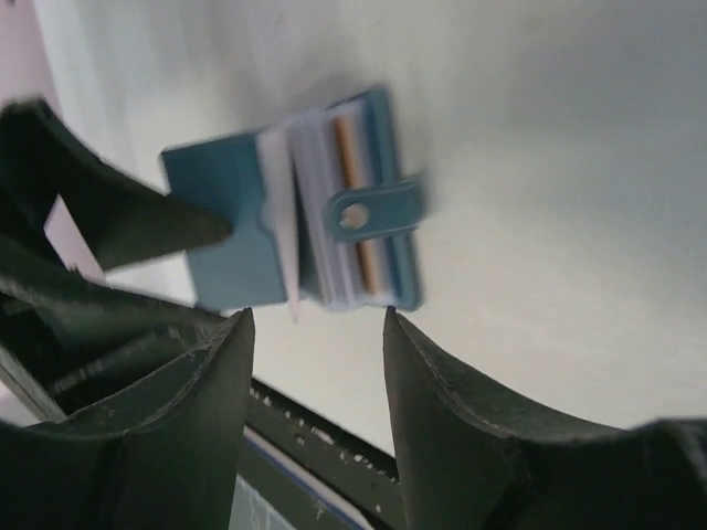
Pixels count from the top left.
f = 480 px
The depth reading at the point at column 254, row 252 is 0.281 m.
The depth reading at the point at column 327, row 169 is 0.212 m.
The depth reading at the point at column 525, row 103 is 0.164 m.
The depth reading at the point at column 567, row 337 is 0.177 m.
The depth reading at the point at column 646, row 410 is 0.163 m.
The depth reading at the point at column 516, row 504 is 0.057 m.
